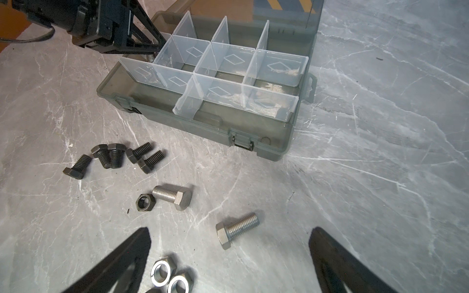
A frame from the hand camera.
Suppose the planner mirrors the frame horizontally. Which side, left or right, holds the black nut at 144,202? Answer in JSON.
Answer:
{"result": "right"}
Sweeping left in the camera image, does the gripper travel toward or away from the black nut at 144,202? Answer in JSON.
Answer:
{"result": "toward"}
